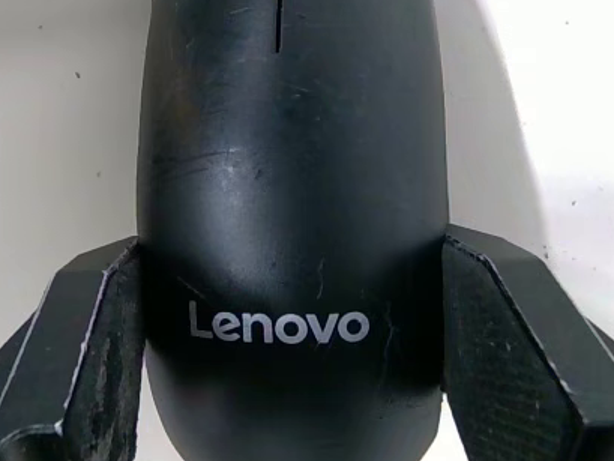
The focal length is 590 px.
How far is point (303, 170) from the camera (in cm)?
8.5
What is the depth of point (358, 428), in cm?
8.4
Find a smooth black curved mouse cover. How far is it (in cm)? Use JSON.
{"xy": [291, 170], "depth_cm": 8.5}
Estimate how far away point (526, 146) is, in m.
0.134
